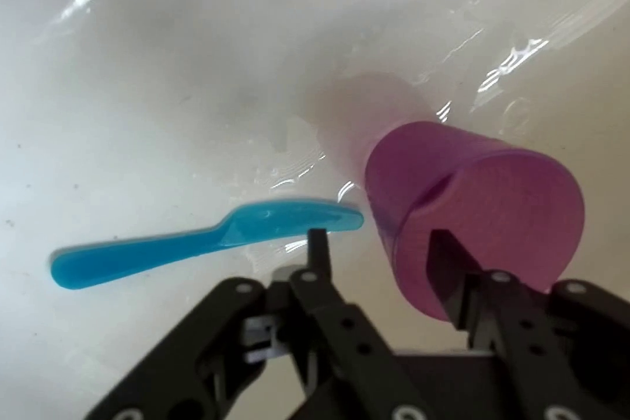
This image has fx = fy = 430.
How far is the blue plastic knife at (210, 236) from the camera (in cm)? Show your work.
True span ≈ 16.9 cm
Edges: (51, 270), (351, 206)
Span in the image = √((351 − 51)² + (270 − 206)²) = 307 px
Distance = focal length × true span / span in the image = 430 × 16.9 / 307 = 23.7 cm
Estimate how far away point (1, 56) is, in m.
0.186
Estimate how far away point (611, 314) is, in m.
0.107
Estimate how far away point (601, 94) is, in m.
0.235
